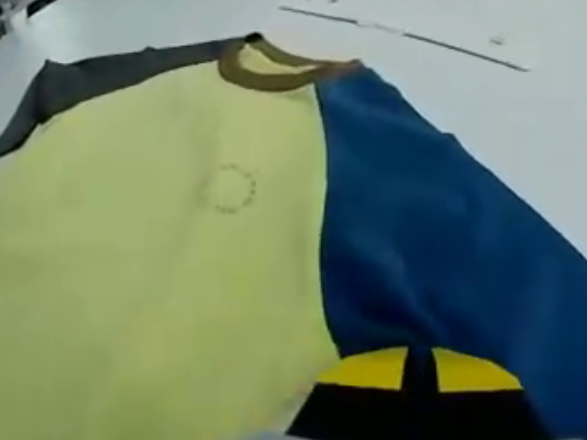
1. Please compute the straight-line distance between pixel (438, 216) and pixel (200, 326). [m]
0.116 m
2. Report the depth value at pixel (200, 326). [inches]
5.9 in
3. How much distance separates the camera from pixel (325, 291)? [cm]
14.6 cm
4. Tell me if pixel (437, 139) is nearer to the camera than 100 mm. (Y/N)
N
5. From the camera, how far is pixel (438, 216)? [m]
0.158 m
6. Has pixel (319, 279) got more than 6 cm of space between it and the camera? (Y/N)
Y
